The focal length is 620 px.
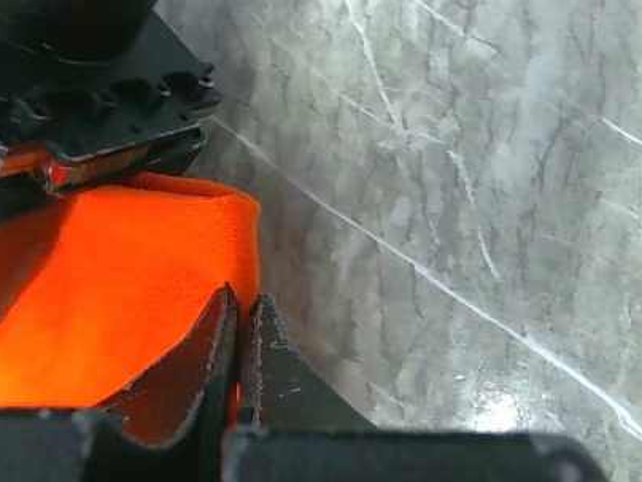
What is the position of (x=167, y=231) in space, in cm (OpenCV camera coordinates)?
(-4.6, -0.3, 18.5)

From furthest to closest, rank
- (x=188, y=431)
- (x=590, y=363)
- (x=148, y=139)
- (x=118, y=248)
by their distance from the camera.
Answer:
1. (x=590, y=363)
2. (x=118, y=248)
3. (x=148, y=139)
4. (x=188, y=431)

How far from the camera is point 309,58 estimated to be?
0.713 ft

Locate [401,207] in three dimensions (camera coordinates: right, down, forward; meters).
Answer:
(0.027, -0.011, 0.215)

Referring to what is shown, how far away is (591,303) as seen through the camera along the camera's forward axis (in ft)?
0.696

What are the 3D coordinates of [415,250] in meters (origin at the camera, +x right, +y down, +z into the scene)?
(0.032, 0.003, 0.215)

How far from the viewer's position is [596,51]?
0.699 feet

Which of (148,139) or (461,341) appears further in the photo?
(461,341)

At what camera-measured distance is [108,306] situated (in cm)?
19.8

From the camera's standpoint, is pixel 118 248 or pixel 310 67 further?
pixel 310 67

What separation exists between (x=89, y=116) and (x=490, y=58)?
13.6 centimetres

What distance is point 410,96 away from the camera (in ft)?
0.707

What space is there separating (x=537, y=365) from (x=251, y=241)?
0.348ft

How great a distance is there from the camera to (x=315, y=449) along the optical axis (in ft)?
0.108

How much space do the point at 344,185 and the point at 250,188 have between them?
0.107ft

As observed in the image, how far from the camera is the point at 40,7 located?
129 millimetres

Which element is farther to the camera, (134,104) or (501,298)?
(501,298)

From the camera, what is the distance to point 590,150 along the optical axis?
0.698ft

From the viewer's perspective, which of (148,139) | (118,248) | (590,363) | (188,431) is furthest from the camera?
(590,363)

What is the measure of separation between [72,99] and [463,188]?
13.0 centimetres

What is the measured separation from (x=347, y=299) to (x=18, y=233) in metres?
0.111

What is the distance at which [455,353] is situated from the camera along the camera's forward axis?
0.214 metres

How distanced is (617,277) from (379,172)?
8.5cm
